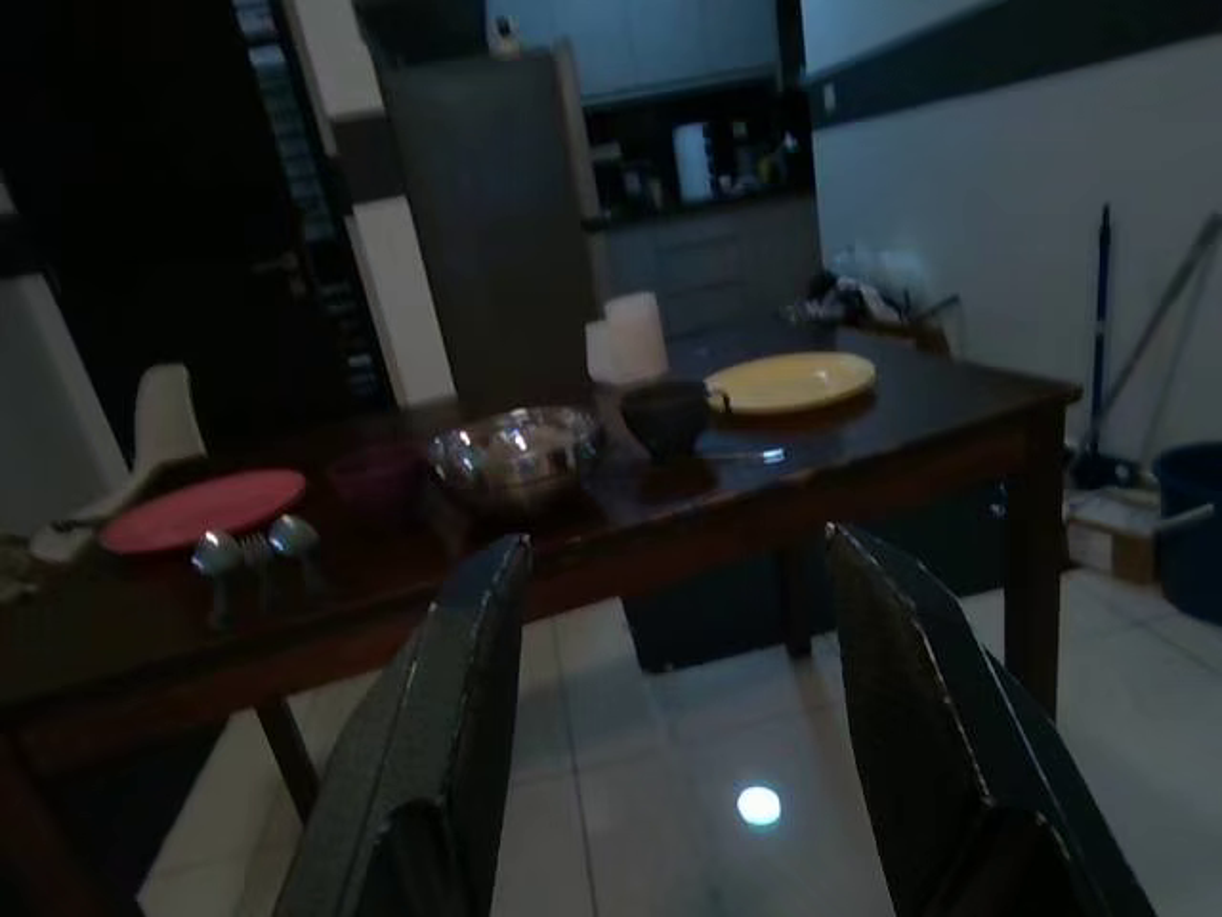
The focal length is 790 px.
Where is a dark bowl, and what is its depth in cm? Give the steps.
Pixel: (669, 411)
Opposite edges: (631, 429), (711, 409)
Apparent size = sqrt((711 - 631)^2 + (429 - 409)^2) = 82 px
Actual size: about 8.0 cm
Distance = focal length * actual size / apparent size = 790 * 8.0 / 82 = 77.1 cm
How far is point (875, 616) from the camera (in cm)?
9.1
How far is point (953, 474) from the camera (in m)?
0.73
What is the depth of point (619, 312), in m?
1.13
